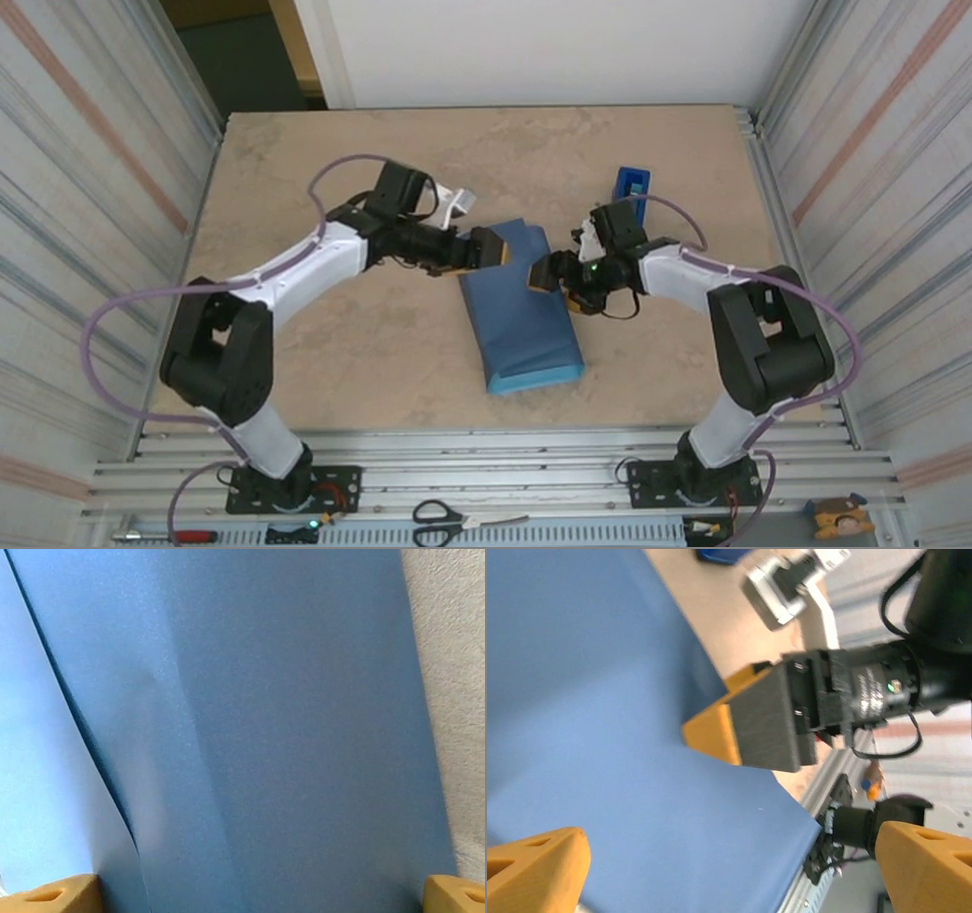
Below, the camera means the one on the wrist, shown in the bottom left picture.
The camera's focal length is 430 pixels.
**Question:** Range to the surface at (x=190, y=683) in cm?
**Answer:** 6.8

**Question:** The paper at (x=276, y=700) is how far from the camera in cm?
**Answer:** 7.6

**Question:** From this vantage point, how far off is the surface at (x=415, y=885) in cm?
**Answer:** 9.5

